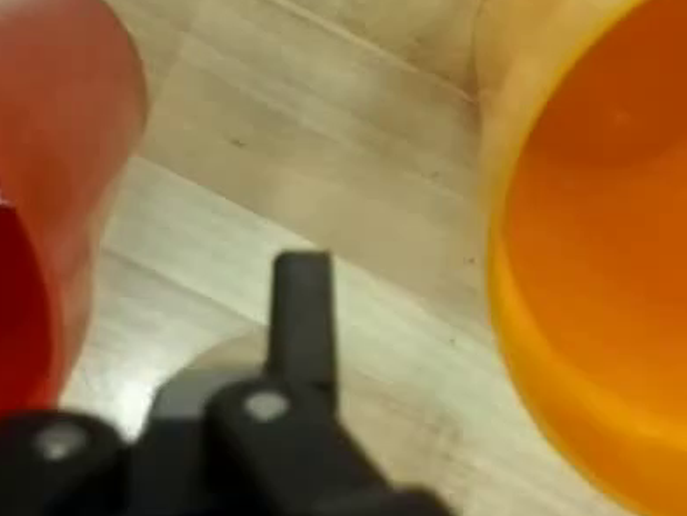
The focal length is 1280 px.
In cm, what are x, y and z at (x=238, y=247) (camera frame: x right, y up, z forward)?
(-2.7, 0.3, 33.3)

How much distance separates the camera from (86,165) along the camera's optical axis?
219 mm

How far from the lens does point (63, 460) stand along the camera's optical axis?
4.46 inches

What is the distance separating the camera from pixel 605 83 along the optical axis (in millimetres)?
305

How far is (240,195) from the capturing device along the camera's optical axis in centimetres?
32.7

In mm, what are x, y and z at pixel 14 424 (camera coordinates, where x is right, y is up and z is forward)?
(-30, -15, 118)

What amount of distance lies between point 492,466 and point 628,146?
0.320 ft

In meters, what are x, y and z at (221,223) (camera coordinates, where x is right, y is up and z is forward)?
(-0.032, 0.009, 0.330)

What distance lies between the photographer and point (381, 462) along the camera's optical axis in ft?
1.154

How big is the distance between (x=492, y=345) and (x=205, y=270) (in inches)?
3.06

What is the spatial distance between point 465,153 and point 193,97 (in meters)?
0.070

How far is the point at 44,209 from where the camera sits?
0.595 ft

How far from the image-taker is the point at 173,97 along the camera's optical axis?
0.320 m

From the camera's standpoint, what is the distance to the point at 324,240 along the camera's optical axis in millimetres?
331

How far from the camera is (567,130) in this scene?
1.018 feet
